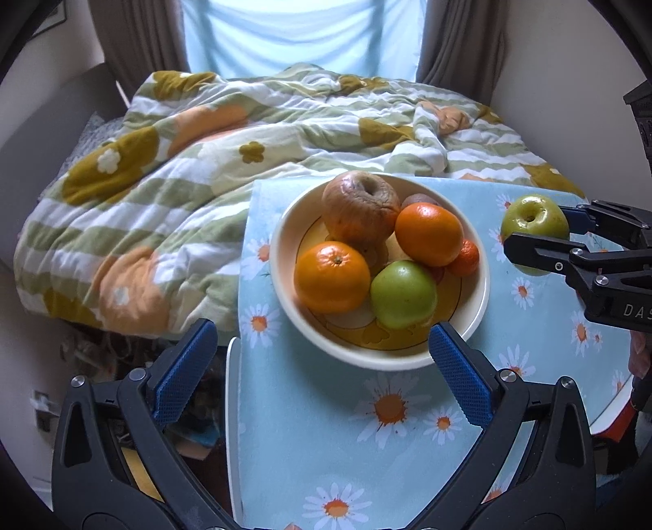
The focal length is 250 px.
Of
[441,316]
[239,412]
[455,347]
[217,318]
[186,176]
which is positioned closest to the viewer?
[455,347]

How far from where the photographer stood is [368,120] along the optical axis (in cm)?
63.8

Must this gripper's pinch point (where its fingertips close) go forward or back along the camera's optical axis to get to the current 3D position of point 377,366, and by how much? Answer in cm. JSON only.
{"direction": "forward", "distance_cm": 2.3}

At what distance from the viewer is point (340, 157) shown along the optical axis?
0.62m

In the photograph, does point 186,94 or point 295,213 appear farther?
point 186,94

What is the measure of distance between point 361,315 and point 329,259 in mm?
61

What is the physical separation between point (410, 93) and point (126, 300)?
3.926ft

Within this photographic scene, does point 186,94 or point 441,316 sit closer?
point 441,316

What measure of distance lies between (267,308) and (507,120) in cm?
145.5

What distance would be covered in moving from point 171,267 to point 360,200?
1.358ft

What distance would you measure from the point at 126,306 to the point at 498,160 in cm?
112.1

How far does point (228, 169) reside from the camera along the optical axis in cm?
56.0

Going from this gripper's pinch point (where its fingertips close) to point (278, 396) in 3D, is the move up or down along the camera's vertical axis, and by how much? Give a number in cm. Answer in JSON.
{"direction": "down", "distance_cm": 8.0}

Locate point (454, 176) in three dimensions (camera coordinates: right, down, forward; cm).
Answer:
(35.0, -19.6, 59.3)

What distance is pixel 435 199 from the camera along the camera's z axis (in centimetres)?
24.7

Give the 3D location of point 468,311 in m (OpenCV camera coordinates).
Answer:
(0.123, 0.053, 0.185)

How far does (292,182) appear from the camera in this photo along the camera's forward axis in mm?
308

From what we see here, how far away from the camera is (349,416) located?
0.16 m

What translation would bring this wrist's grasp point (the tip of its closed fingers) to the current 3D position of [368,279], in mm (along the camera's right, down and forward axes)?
(33, -12, 54)

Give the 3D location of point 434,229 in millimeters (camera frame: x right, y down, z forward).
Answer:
(79, -14, 169)

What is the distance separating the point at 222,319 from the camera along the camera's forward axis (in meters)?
0.39

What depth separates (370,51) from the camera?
107.0cm

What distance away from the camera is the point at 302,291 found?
178 mm

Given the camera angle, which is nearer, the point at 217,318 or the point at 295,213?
the point at 295,213

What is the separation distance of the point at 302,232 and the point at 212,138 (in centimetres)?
53.9

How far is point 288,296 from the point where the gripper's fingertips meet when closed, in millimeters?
61

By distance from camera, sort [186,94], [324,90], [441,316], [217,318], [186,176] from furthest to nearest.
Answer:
[324,90]
[186,94]
[186,176]
[217,318]
[441,316]
